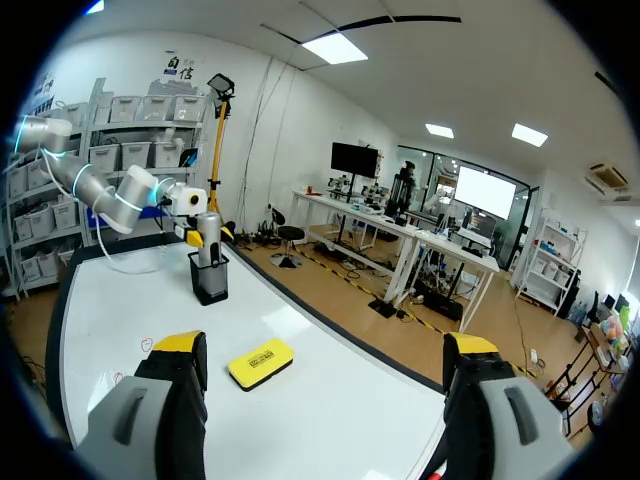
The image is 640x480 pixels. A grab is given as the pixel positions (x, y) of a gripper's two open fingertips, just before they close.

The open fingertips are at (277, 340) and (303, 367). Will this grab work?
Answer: No

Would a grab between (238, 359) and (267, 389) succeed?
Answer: Yes

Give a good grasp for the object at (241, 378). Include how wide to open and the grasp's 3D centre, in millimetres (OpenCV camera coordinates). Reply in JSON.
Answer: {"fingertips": [[259, 344], [292, 377]], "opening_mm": 90, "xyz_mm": [-85, 195, 311]}

